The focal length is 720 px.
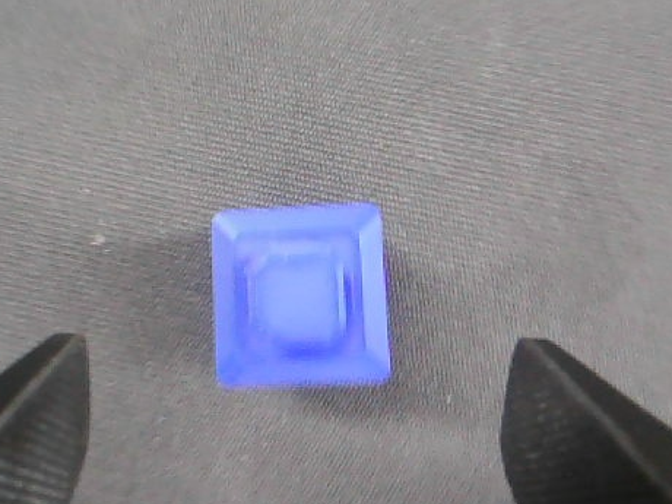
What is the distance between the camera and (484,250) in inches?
10.33

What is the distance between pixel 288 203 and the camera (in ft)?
0.855

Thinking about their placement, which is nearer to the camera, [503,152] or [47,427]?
[47,427]

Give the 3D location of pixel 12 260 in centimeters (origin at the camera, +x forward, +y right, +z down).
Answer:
(25.7, -11.6, 0.3)

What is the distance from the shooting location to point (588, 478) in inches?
3.70

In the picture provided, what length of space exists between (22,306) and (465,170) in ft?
0.544

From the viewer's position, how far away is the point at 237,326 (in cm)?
19.1

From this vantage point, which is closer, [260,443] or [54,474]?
[54,474]

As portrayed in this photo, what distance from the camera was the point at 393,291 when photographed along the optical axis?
0.856 feet

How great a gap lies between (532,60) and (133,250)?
0.161 meters

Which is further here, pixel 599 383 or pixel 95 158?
pixel 95 158

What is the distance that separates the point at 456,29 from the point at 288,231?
122mm

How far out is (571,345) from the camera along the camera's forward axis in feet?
0.856

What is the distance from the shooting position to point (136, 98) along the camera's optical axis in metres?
0.262

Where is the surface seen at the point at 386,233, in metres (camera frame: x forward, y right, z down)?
(0.261, 0.018, -0.007)

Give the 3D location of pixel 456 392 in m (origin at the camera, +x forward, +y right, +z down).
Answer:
(0.259, 0.042, 0.049)

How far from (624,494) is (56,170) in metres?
0.227

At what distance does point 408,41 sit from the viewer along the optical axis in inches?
10.49

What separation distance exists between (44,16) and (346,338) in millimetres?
173

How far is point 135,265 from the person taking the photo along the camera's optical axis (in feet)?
0.846

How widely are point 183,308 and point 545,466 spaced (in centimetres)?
17.3
